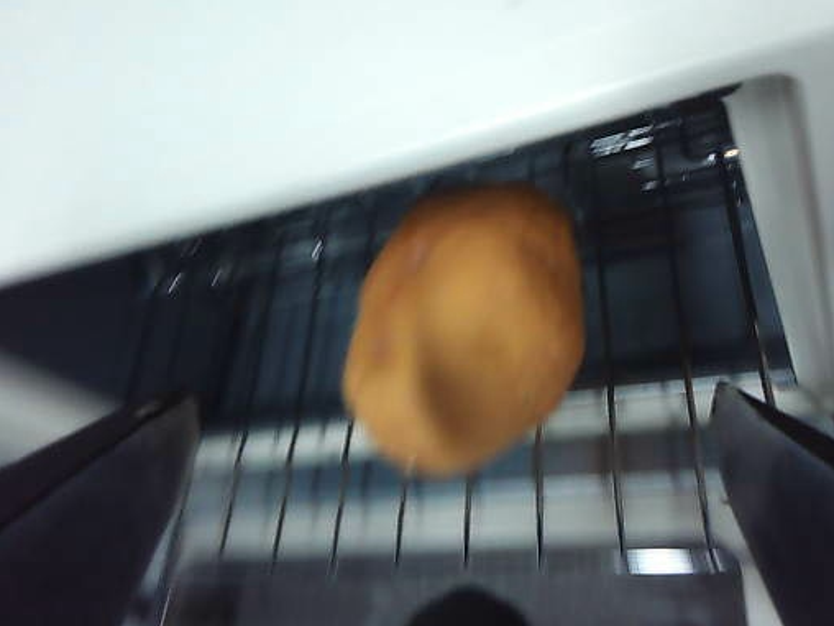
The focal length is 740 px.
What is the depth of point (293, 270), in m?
0.38
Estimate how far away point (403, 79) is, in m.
0.13
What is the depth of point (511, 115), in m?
0.12
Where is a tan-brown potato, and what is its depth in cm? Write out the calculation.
Location: (467, 345)
Edges: (463, 189), (463, 470)
Apparent span = 470 − 189 = 281 px
Real span ≈ 7.6 cm
Distance from the camera = focal length × real span / apparent span = 740 × 7.6 / 281 = 20.0 cm
